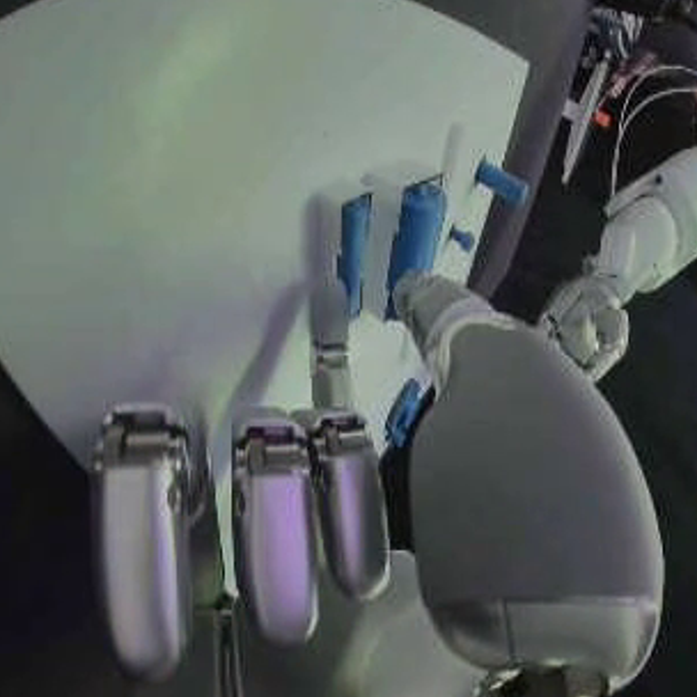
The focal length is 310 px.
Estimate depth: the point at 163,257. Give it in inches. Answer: About 3.3 inches.
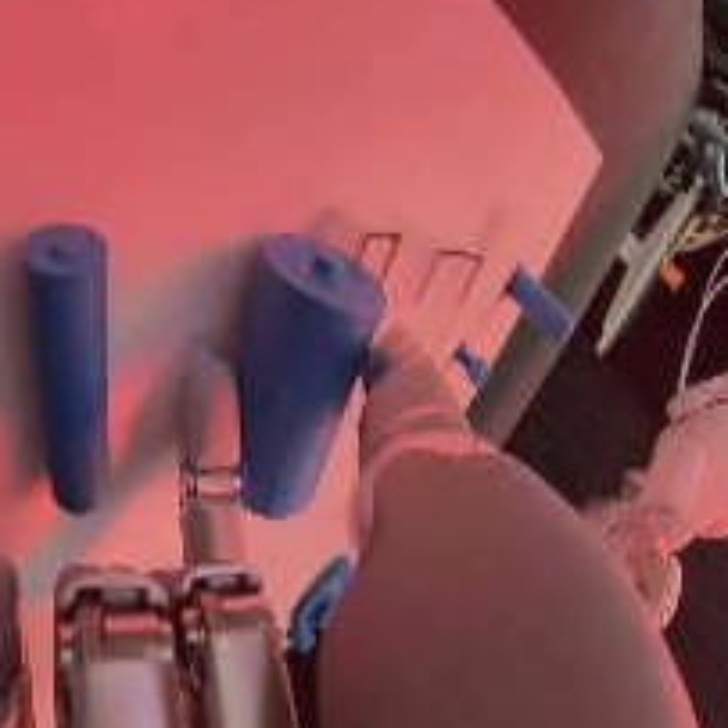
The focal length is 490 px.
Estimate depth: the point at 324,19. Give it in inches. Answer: About 4.1 inches.
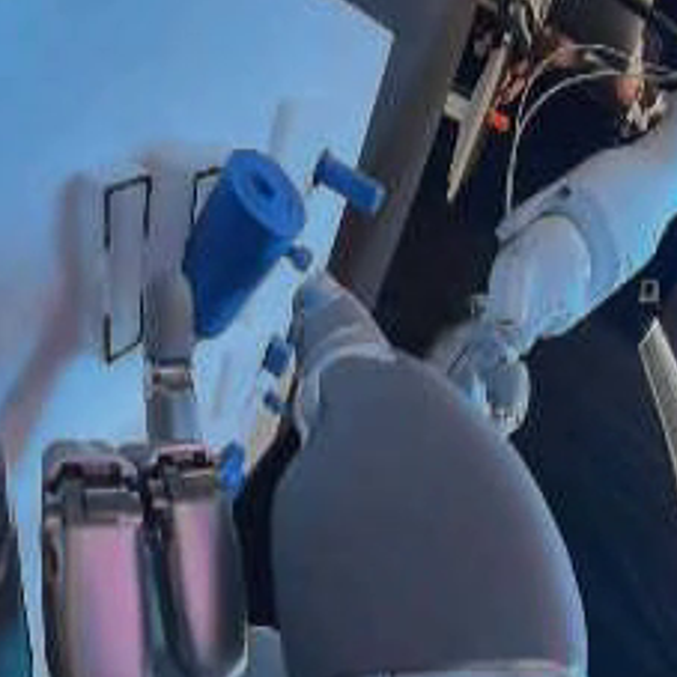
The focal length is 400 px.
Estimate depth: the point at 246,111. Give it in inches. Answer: About 6.6 inches.
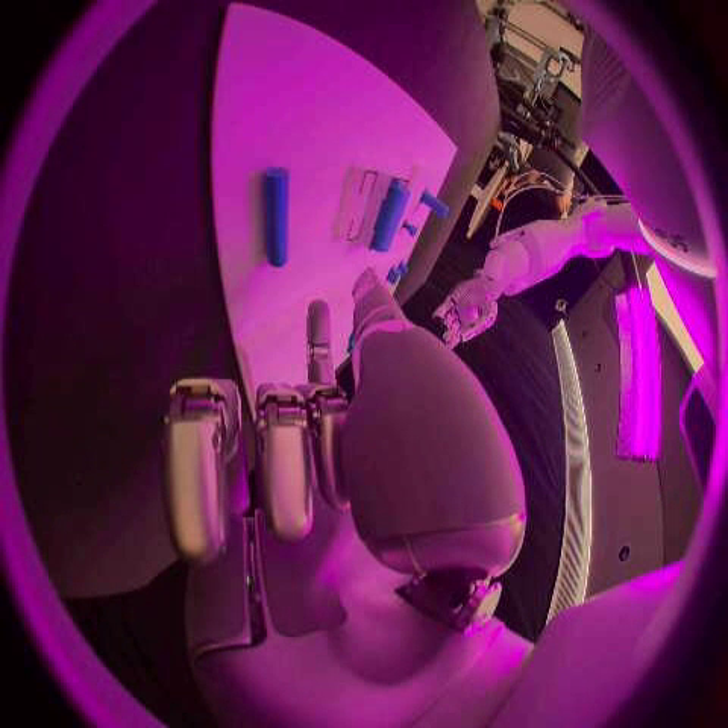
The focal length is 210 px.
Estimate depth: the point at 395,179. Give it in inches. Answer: About 6.4 inches.
